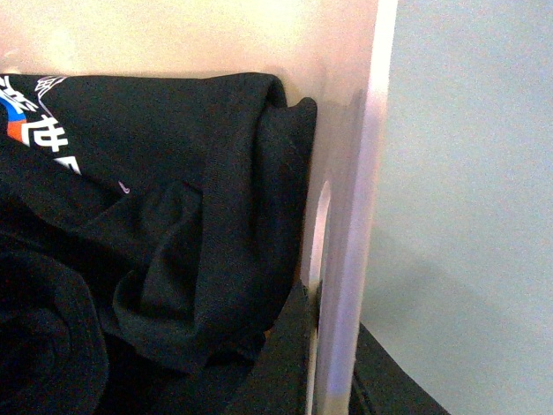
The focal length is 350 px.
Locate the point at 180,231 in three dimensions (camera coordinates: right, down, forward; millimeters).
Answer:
(-49, 12, 177)

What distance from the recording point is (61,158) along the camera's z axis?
22.2 cm

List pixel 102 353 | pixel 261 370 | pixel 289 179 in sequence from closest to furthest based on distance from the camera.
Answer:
pixel 261 370 → pixel 289 179 → pixel 102 353

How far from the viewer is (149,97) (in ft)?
0.591

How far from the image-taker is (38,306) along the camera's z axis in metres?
0.201

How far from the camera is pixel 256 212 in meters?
0.140

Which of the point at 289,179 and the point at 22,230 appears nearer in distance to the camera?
the point at 289,179

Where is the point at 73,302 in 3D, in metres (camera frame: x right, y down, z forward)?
(-0.114, 0.053, 0.195)

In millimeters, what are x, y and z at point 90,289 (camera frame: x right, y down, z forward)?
(-106, 47, 198)

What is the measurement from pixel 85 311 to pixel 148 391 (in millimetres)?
56

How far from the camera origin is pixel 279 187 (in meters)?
0.138

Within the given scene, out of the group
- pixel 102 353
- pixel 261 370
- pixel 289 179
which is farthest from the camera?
pixel 102 353

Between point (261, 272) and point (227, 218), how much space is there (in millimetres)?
25

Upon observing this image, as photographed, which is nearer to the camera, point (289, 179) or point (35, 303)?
point (289, 179)

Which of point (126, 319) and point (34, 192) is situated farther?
point (34, 192)

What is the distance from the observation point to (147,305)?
161 mm

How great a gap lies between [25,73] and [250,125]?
17.3 cm

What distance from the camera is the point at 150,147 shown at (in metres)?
0.188

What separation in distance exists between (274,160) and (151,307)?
89mm

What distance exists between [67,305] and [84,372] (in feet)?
0.127

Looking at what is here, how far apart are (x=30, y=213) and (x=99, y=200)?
0.148ft

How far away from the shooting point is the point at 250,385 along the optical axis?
6.3 cm

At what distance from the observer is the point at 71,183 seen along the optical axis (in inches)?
8.68
